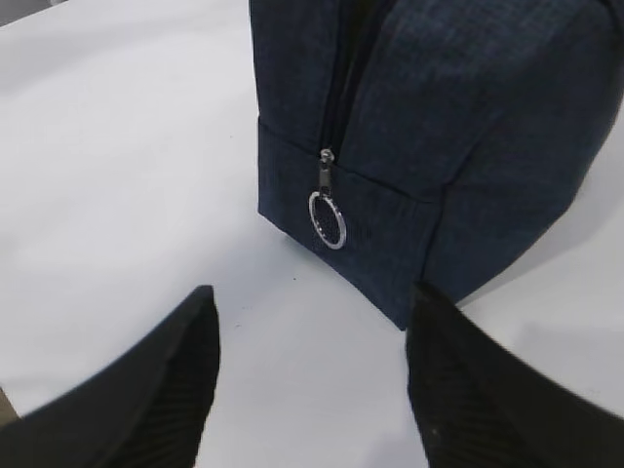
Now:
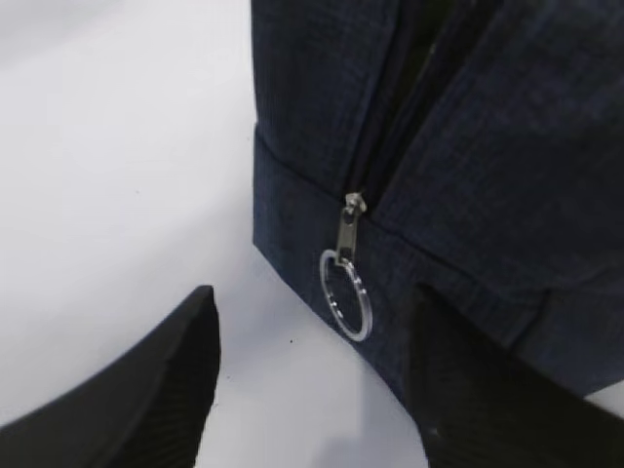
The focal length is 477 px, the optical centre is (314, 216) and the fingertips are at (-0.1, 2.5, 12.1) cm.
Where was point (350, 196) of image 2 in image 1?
[323, 151]
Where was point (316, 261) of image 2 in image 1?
[306, 203]
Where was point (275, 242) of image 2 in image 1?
[276, 198]
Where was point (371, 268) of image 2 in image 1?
[342, 198]
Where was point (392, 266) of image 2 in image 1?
[354, 194]
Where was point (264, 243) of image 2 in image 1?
[268, 204]
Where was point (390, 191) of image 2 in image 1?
[345, 142]
